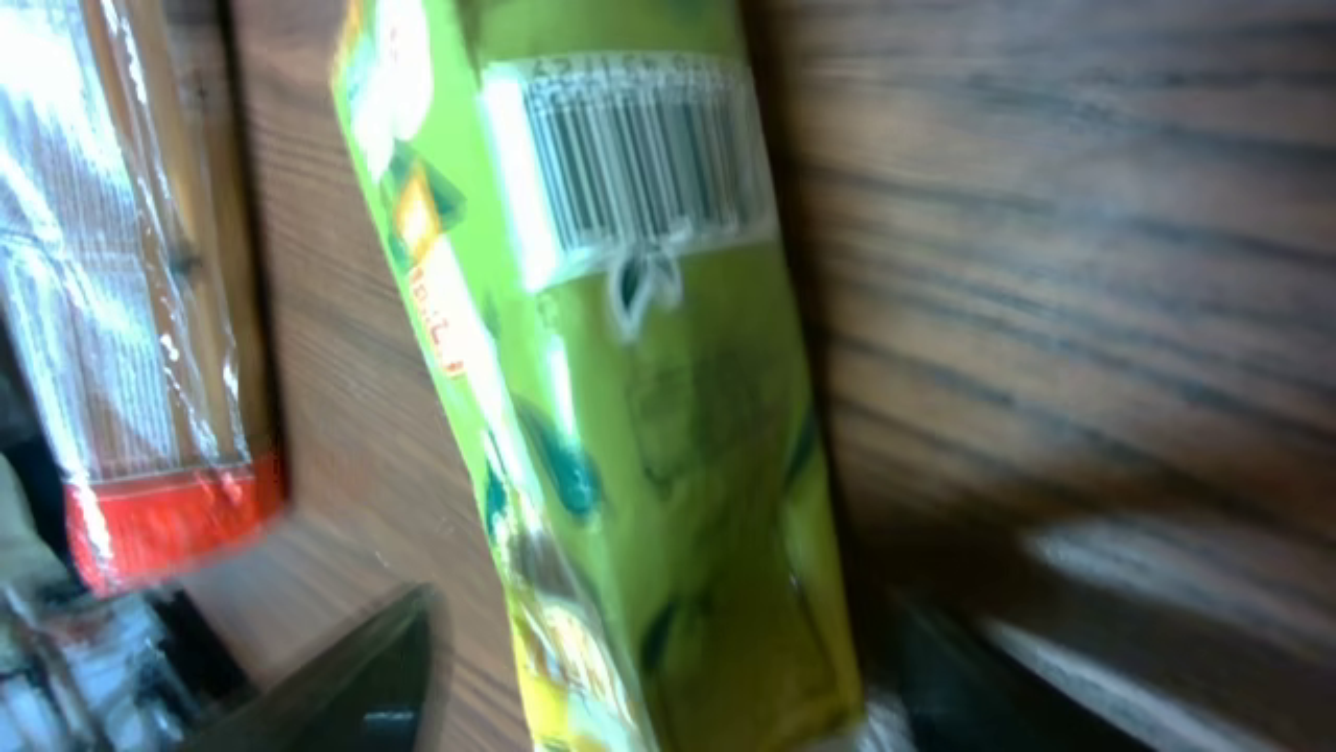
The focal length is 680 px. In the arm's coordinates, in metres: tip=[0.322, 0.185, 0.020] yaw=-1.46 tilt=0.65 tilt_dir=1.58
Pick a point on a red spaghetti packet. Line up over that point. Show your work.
Red spaghetti packet: pixel (155, 523)
Where the gripper would land: (660, 622)
Gap right in the image ~ -0.215 m
Gap up in the image ~ -0.068 m, after correcting for the viewing angle (in raw pixels, the point is above the landing spot)
Image right, in the arm's axes = (cos(yaw), sin(yaw)) = (cos(-1.46), sin(-1.46)) = (0.111, -0.994)
Image up, in the arm's axes = (-sin(yaw), cos(yaw)) = (0.994, 0.111)
Move = gap right * image right + gap up * image up = -0.215 * (0.111, -0.994) + (-0.068) * (0.994, 0.111) = (-0.091, 0.206) m
New position = tip + move = (0.322, 0.185) + (-0.091, 0.206) = (0.231, 0.391) m
Distance to move = sqrt((-0.091)**2 + 0.206**2) = 0.225 m
Already lined up (within 0.02 m)? 0.225 >= 0.02, so no
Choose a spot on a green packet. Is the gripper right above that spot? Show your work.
Green packet: pixel (550, 118)
Where the gripper would land: (660, 622)
Gap right in the image ~ -0.010 m
Gap up in the image ~ 0.065 m
Image right, in the arm's axes = (cos(yaw), sin(yaw)) = (cos(-1.46), sin(-1.46)) = (0.111, -0.994)
Image up, in the arm's axes = (-sin(yaw), cos(yaw)) = (0.994, 0.111)
Move = gap right * image right + gap up * image up = -0.010 * (0.111, -0.994) + 0.065 * (0.994, 0.111) = (0.064, 0.017) m
New position = tip + move = (0.322, 0.185) + (0.064, 0.017) = (0.386, 0.202) m
Distance to move = sqrt(0.064**2 + 0.017**2) = 0.066 m
Lined up (within 0.02 m)? 0.066 >= 0.02, so no
